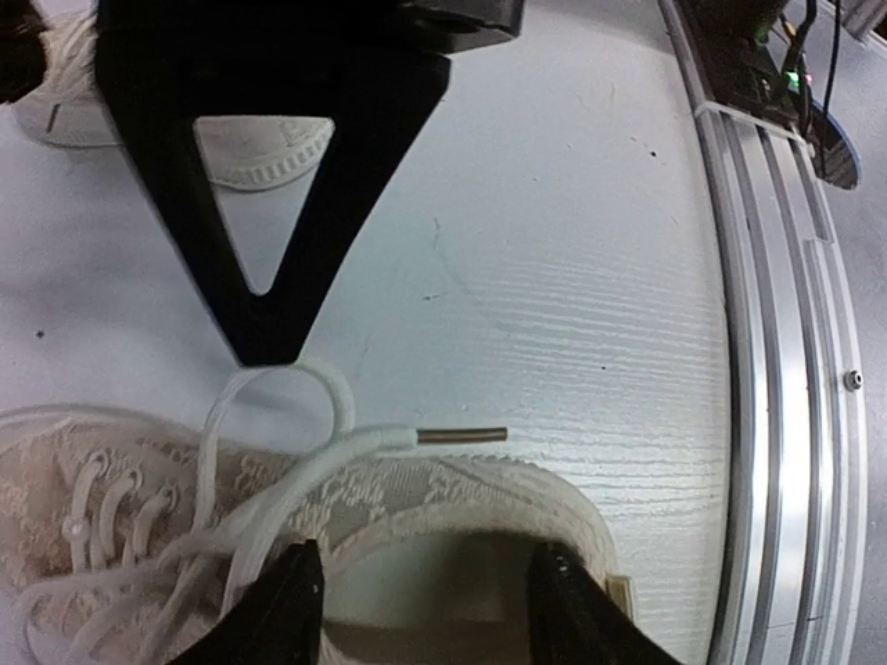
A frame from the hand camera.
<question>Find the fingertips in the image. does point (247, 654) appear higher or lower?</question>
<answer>In the image, point (247, 654) appears lower than the fingertips.</answer>
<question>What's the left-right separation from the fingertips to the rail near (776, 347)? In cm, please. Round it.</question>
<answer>Just about 17 centimeters right.</answer>
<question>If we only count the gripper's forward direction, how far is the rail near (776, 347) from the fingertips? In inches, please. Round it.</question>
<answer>The rail near (776, 347): 4 inches.</answer>
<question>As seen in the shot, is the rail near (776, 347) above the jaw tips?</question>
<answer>Yes.</answer>
